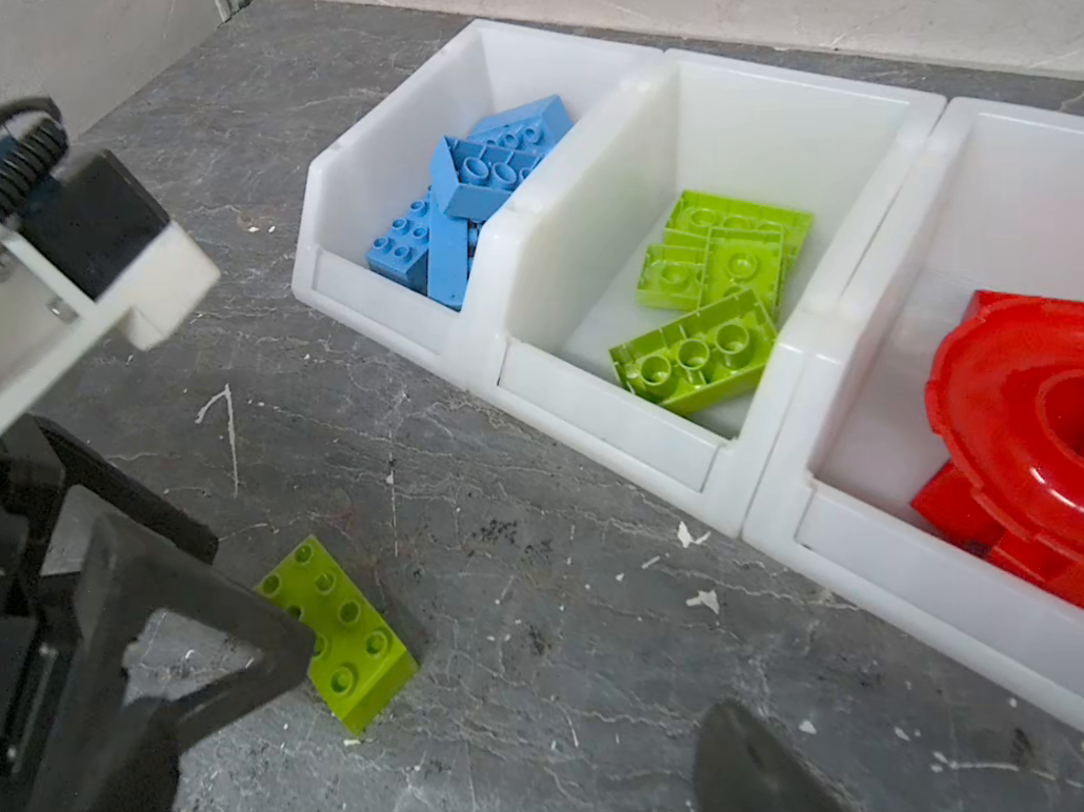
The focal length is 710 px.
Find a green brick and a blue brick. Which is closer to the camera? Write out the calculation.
Green brick: at (359, 666), depth ≈ 25.1 cm
Blue brick: at (401, 245), depth ≈ 38.3 cm
Depths: 25.1 < 38.3
Answer: green brick
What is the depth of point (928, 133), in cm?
27.1
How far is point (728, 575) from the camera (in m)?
0.26
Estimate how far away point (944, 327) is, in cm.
30.4
